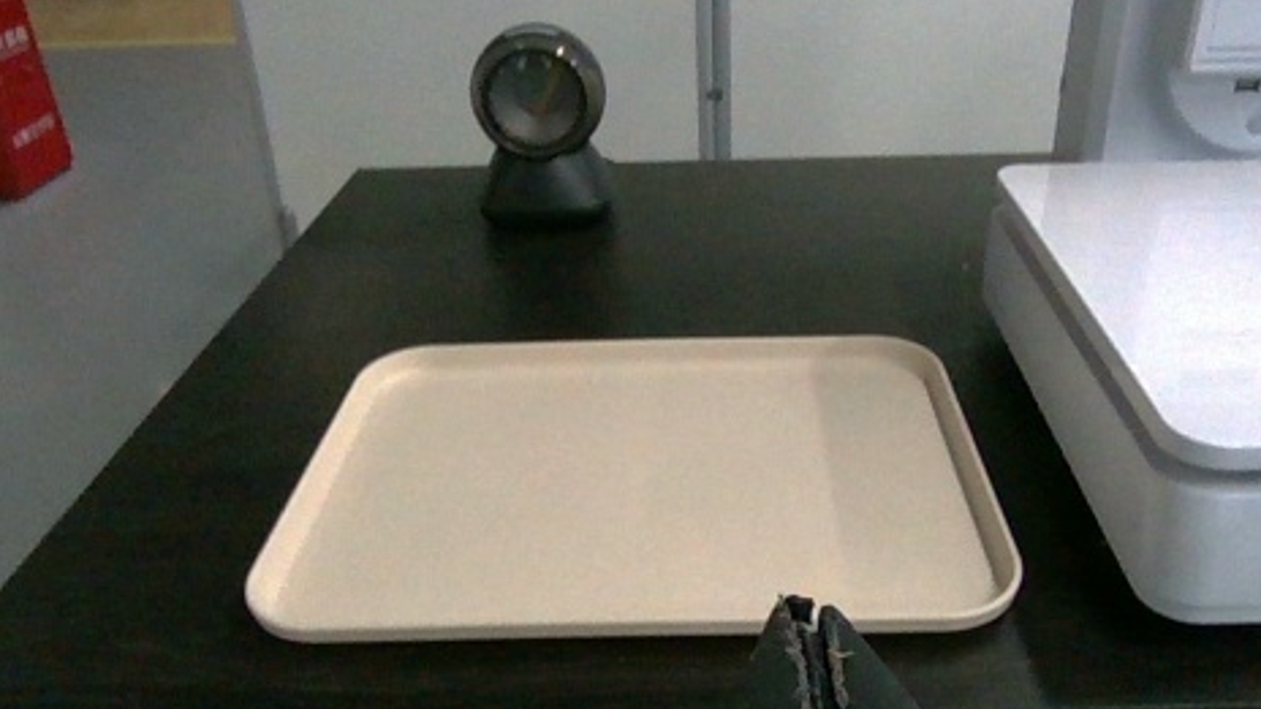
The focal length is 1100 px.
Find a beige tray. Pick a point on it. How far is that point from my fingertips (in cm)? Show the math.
Where the fingertips would meet: at (798, 628), depth ~ 10.0 cm
Beige tray: at (604, 487), depth ~ 49.7 cm
Ahead = object depth - fingertip depth = 49.7 - 10.0 = 39.7 cm
Right of the fingertips ~ -5.4 cm
Down from the fingertips ~ 2.6 cm
Total distance = sqrt(ahead**2 + right**2 + down**2) = sqrt(39.7**2 + (-5.4)**2 + 2.6**2) = 40.1 cm
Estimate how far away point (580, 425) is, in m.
0.55
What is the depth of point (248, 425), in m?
0.56
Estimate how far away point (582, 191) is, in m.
0.77
